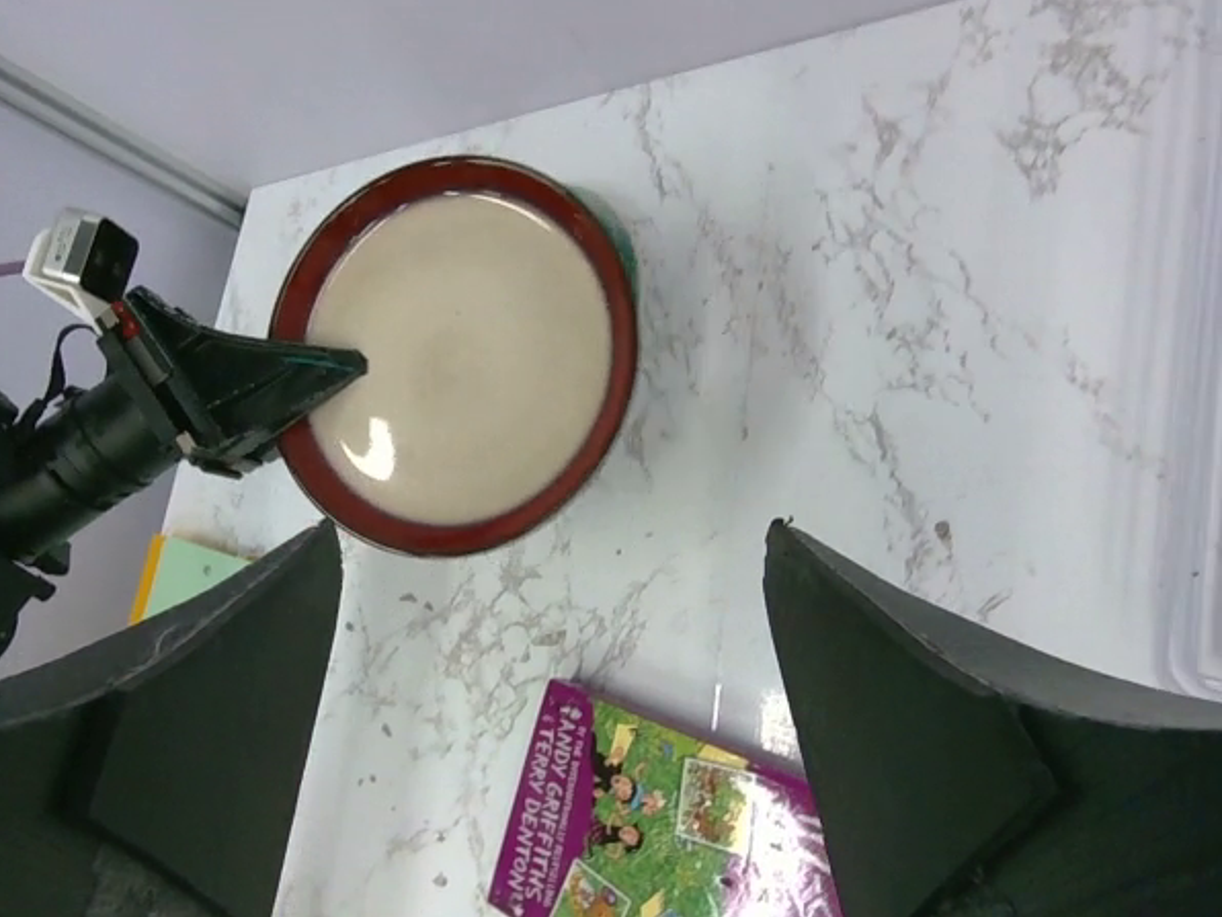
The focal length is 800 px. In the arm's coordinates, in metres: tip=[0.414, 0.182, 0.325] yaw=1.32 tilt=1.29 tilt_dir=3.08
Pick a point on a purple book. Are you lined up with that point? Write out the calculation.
Purple book: pixel (669, 825)
Where the gripper would land, going straight down: (902, 663)
Offset right in the picture: about -0.120 m
Offset up in the picture: about -0.075 m
Picture right, in the arm's axes = (cos(yaw), sin(yaw)) = (cos(1.32), sin(1.32)) = (0.248, 0.969)
Picture up, in the arm's axes = (-sin(yaw), cos(yaw)) = (-0.969, 0.248)
Move = offset right * picture right + offset up * picture up = -0.120 * (0.248, 0.969) + (-0.075) * (-0.969, 0.248) = (0.043, -0.135) m
Target = tip + move = (0.414, 0.182) + (0.043, -0.135) = (0.457, 0.047) m
Distance to move = sqrt(0.043^2 + (-0.135)^2) = 0.142 m
Lined up (within 0.02 m)? 0.142 >= 0.02, so no
